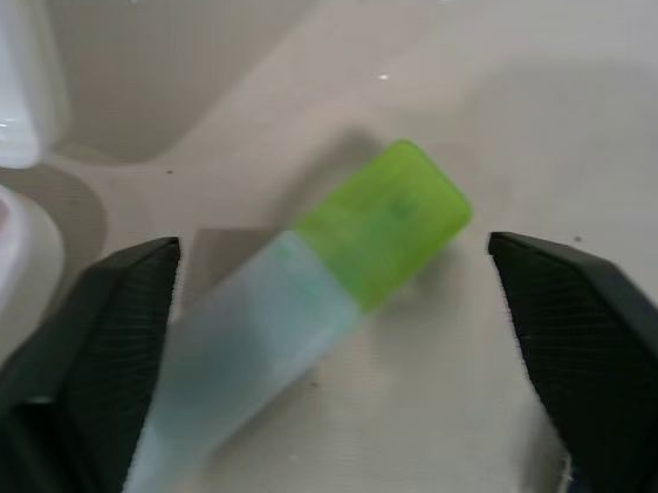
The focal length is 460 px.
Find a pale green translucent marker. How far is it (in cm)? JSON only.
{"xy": [260, 329], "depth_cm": 9.2}
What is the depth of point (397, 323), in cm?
10.9
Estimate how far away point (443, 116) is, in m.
0.123
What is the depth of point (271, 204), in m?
0.115
